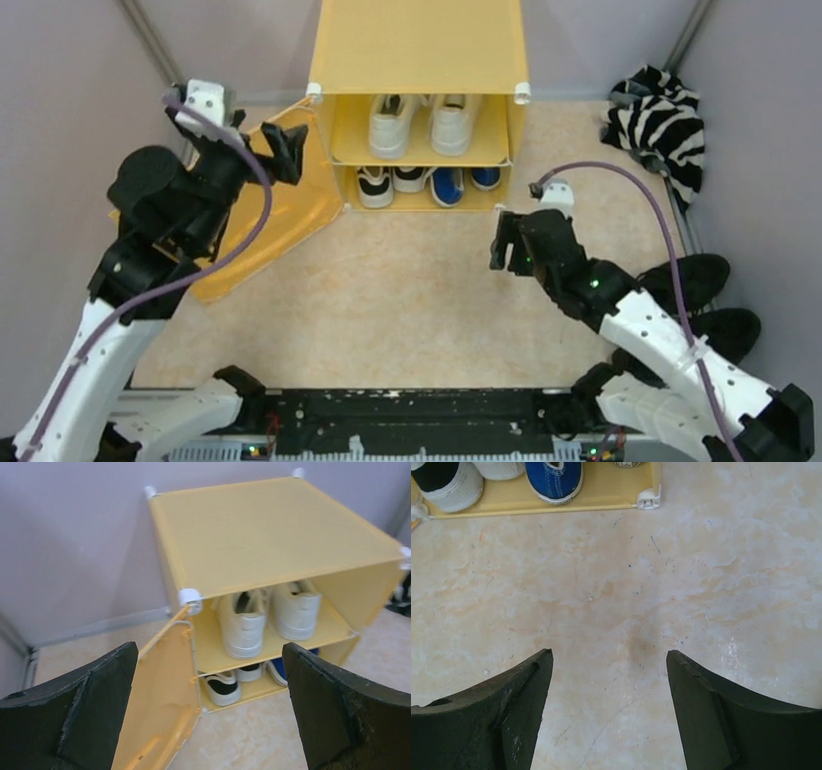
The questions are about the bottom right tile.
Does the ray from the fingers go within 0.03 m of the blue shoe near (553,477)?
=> no
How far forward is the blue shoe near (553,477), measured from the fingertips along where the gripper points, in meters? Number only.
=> 0.192
